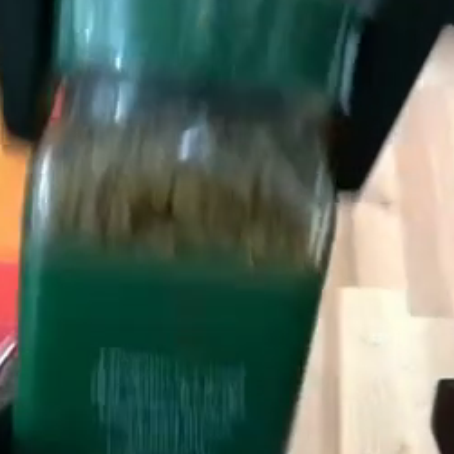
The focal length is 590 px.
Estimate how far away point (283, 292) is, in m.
0.077
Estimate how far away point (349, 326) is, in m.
0.382
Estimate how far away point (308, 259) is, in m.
0.077
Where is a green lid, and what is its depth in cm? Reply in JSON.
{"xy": [236, 28], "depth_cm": 7.0}
